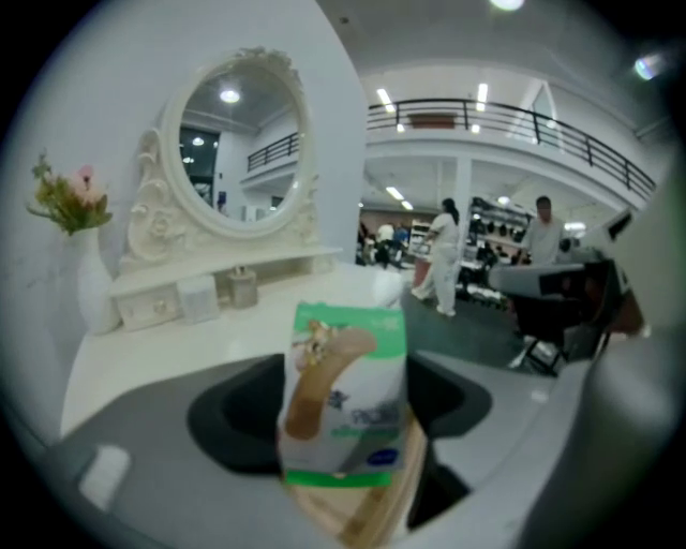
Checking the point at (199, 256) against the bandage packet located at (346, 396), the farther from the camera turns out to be the point at (199, 256).
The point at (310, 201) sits 25 in from the camera.
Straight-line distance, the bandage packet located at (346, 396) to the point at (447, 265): 83 in.
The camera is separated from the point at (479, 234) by 78 in.
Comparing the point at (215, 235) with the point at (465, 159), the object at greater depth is the point at (465, 159).
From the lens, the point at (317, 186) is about 26 in away.
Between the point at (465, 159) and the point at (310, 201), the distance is 106 in.
